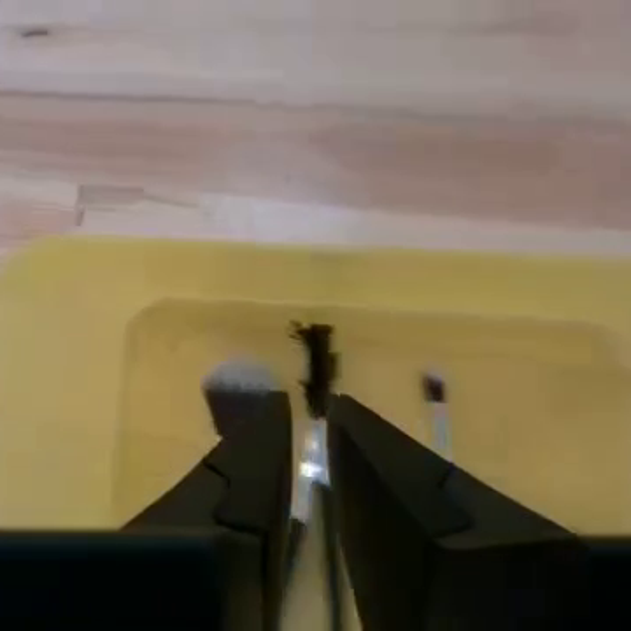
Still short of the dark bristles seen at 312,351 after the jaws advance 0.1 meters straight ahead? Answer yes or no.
no

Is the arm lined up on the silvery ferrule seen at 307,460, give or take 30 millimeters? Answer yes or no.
no

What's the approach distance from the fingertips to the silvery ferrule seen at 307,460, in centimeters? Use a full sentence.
The forward distance from the fingertips along the approach axis to the silvery ferrule seen at 307,460 is 6.4 centimeters.

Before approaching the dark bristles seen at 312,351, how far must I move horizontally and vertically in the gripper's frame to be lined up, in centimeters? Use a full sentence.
In gripper coordinates, pointing the fingers straight at the dark bristles seen at 312,351 calls for a shift of 0.8 centimeters right and 2.2 centimeters down.

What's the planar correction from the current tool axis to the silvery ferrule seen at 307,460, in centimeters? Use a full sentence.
The in-plane displacement from the gripper axis to the silvery ferrule seen at 307,460 amounts to 0.6 centimeters right and 5.4 centimeters down.

